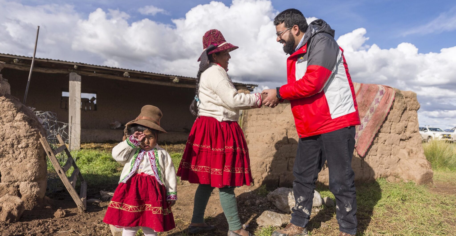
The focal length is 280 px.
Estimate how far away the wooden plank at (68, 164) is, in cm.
381.8
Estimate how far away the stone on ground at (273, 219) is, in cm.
314.6
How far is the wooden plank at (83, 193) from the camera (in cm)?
368.7
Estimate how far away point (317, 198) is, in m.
3.652
